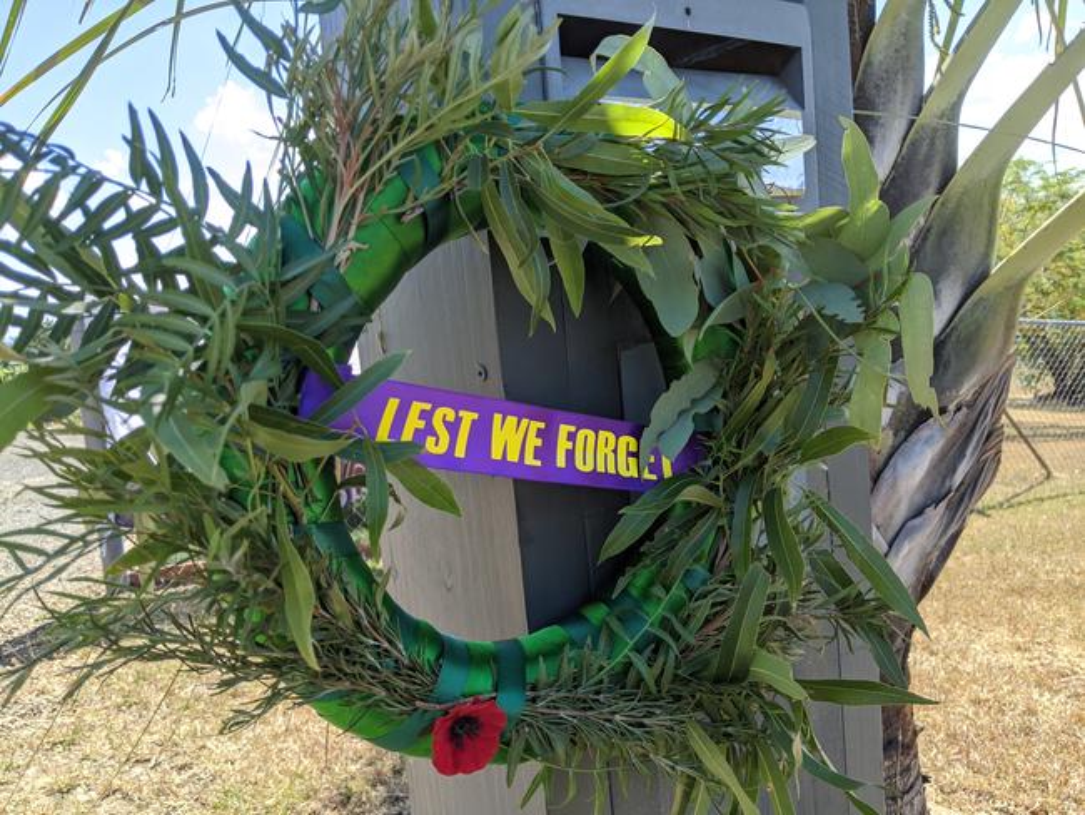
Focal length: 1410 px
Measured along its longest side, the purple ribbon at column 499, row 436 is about 0.262 m.
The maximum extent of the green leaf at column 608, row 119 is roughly 0.106 m.
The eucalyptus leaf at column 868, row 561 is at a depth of 0.940 m.
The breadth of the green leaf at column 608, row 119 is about 0.019 m.
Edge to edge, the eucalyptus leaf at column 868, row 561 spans 0.017 m.
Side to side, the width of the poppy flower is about 0.055 m.
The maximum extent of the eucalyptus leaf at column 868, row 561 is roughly 0.122 m.
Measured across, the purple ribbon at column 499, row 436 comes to 0.048 m.
